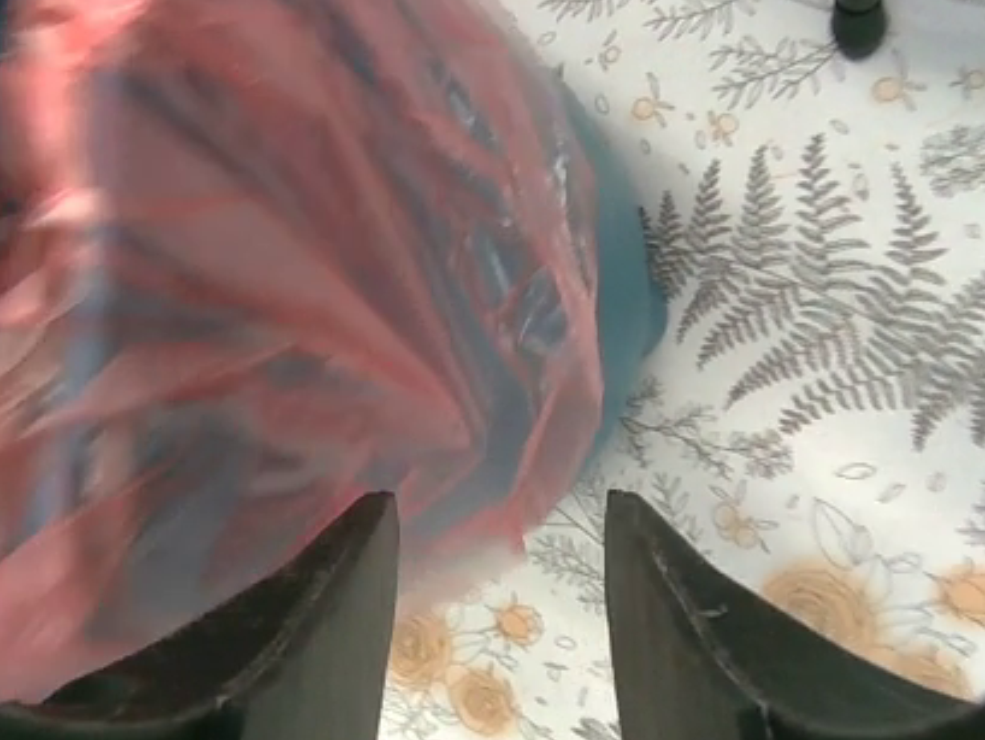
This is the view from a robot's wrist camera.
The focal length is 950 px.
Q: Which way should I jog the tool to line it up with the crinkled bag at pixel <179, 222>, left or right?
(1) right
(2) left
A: 2
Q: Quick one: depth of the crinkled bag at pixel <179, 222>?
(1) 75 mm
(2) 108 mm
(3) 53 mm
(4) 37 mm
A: 2
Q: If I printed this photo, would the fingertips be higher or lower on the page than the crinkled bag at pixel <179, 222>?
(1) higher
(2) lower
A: 2
